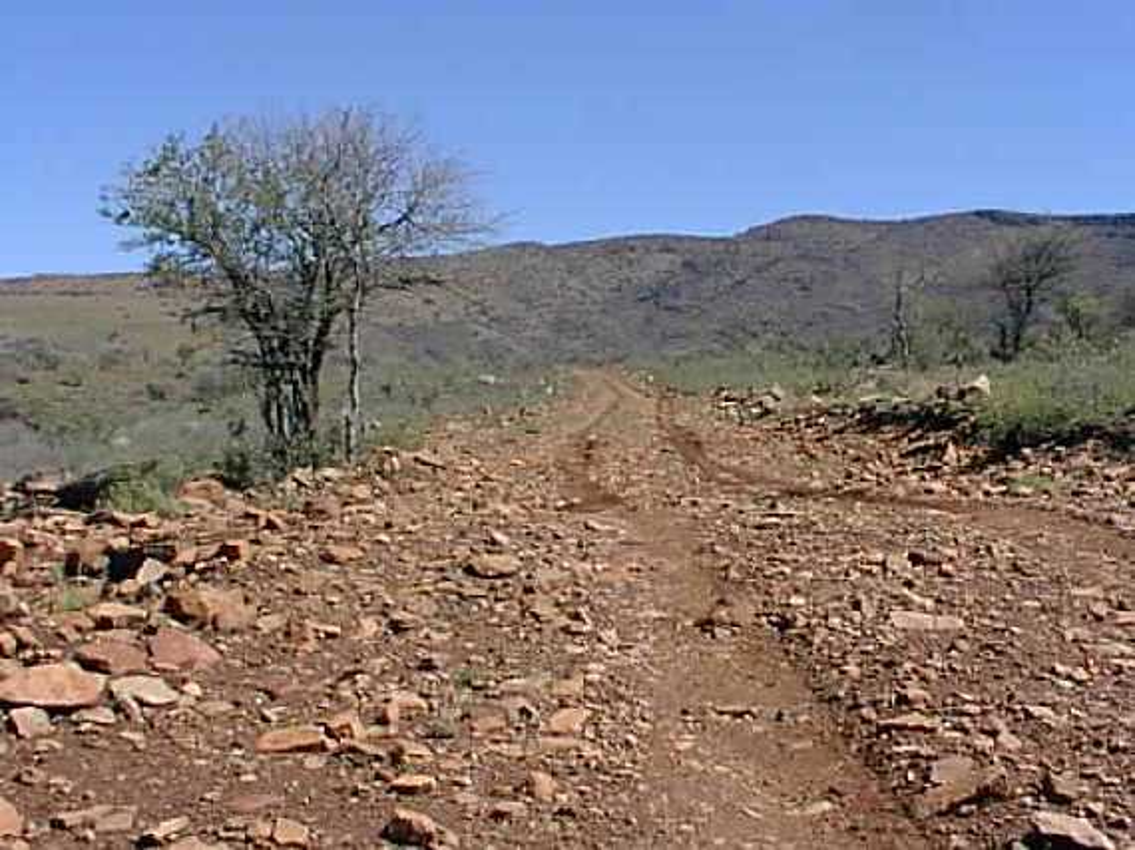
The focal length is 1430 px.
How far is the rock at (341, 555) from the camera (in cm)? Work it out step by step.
Edges: (319, 554), (362, 554)
Real size: about 26.2 cm
Apparent size = 362 - 319 = 43 px
Distance from the camera = focal length * real size / apparent size = 1430 * 26.2 / 43 = 871.3 cm
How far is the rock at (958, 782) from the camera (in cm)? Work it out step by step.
Edges: (912, 805), (1004, 771)
Real size: about 34.4 cm
Apparent size = sqrt((1004 - 912)^2 + (805 - 771)^2) = 98 px
Distance from the camera = focal length * real size / apparent size = 1430 * 34.4 / 98 = 502.0 cm
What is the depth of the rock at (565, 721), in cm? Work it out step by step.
Edges: (547, 722), (587, 720)
Real size: about 16.2 cm
Apparent size = sqrt((587 - 547)^2 + (722 - 720)^2) = 40 px
Distance from the camera = focal length * real size / apparent size = 1430 * 16.2 / 40 = 579.1 cm
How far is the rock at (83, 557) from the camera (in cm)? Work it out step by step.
Edges: (64, 558), (106, 558)
Real size: about 25.9 cm
Apparent size = 106 - 64 = 42 px
Distance from the camera = focal length * real size / apparent size = 1430 * 25.9 / 42 = 881.8 cm
